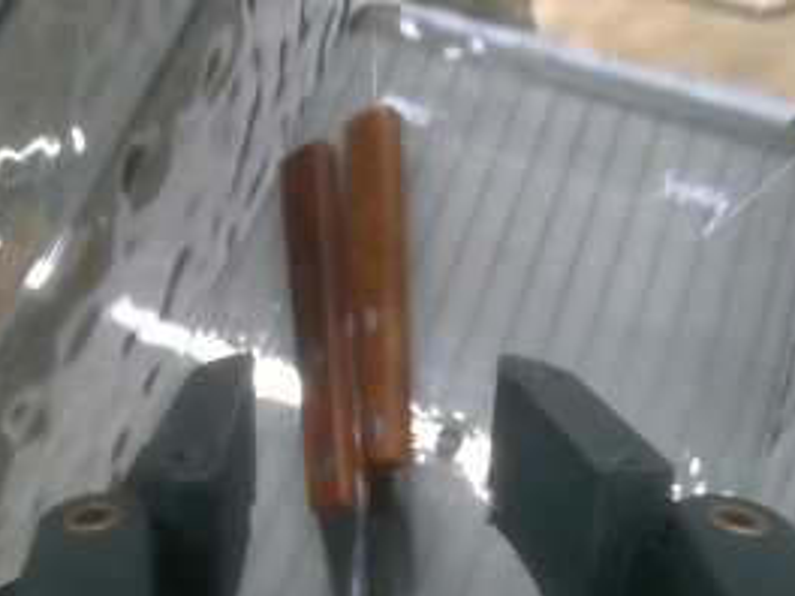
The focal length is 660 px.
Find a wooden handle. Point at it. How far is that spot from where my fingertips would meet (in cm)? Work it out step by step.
Where the fingertips would meet: pixel (367, 400), depth ≈ 11.2 cm
Wooden handle: pixel (308, 170), depth ≈ 18.2 cm
Ahead = object depth - fingertip depth = 18.2 - 11.2 = 7.0 cm
Right of the fingertips ≈ -1.1 cm
Down from the fingertips ≈ -6.0 cm
Total distance = √(ahead² + right² + down²) = √(7.0² + (-1.1)² + (-6.0)²) = 9.3 cm
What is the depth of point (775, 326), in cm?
17.5
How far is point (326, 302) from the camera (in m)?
0.173
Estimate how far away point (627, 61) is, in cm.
19.4
